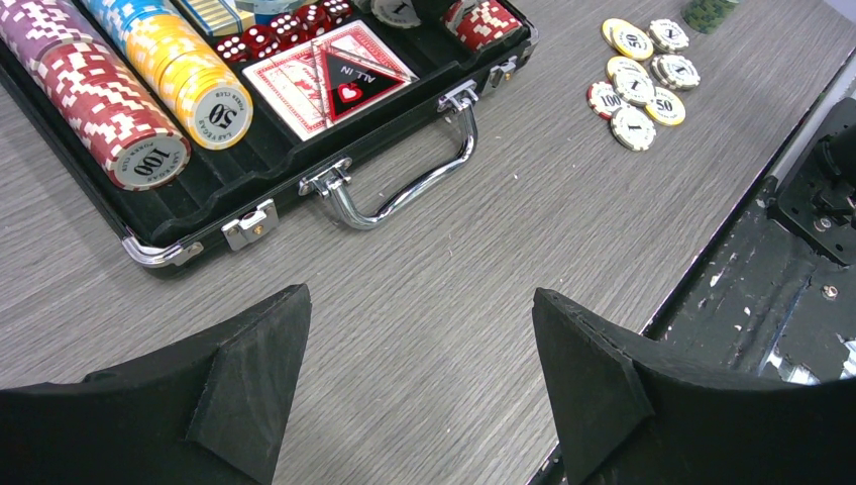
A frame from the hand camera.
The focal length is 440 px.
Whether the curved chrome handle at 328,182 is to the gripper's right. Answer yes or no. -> no
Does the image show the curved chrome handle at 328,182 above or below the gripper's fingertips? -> above
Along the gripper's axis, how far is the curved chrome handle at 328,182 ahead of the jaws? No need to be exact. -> 4 in
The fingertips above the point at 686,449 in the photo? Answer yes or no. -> yes
